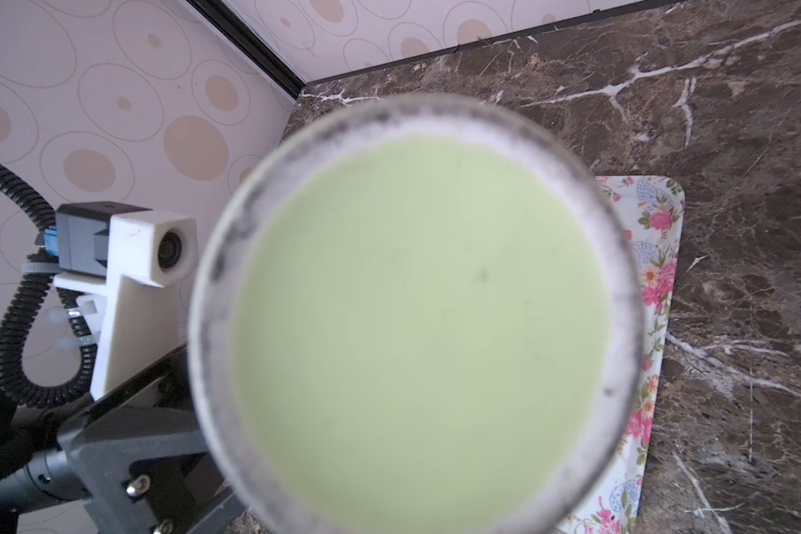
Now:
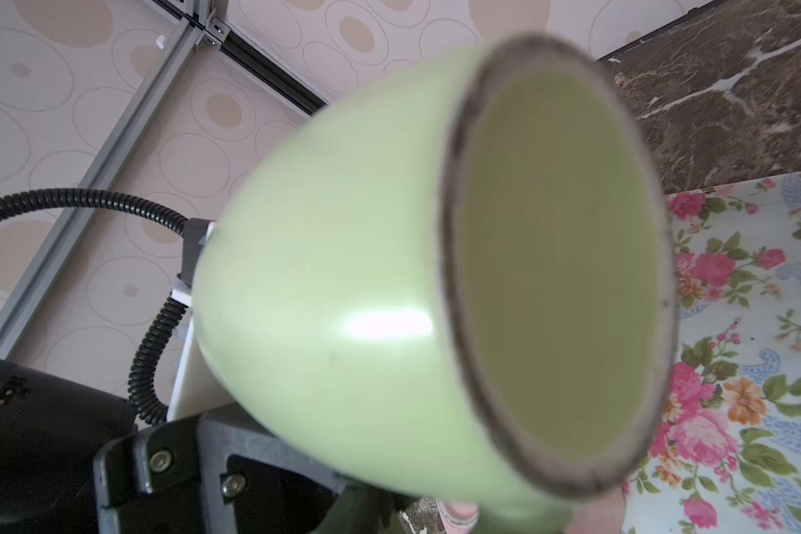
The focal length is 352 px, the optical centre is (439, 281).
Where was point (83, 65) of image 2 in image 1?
out of view
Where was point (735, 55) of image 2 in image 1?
[621, 66]
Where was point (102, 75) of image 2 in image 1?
out of view
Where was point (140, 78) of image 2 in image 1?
out of view
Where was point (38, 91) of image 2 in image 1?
out of view
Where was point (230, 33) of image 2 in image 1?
out of view
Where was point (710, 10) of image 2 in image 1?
[609, 18]
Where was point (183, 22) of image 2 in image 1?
out of view
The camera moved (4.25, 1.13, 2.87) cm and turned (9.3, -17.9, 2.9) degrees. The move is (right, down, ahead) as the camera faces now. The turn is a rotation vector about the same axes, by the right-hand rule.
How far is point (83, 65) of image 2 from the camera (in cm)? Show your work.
Same point in image 1: out of view, so can't triangulate
Depth by eye ≈ 53.3 cm
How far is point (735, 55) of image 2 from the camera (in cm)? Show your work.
Same point in image 1: (621, 66)
Lens distortion: small, but non-square pixels can throw off triangulation
Depth by eye ≈ 29.8 cm
